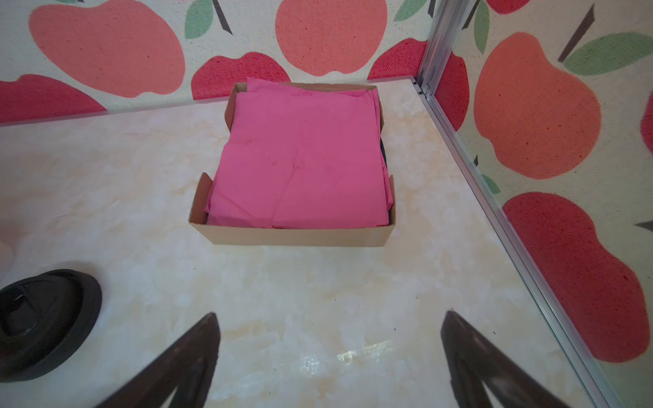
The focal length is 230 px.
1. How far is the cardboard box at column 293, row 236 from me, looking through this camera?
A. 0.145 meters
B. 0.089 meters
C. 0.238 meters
C
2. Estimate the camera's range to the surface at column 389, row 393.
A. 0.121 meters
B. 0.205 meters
B
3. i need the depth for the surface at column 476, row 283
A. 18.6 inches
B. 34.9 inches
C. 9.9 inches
C
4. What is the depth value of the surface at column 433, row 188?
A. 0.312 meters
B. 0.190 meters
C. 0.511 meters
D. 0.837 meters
A
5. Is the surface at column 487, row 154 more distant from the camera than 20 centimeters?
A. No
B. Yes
B
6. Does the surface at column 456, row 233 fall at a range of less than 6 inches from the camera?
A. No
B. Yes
A
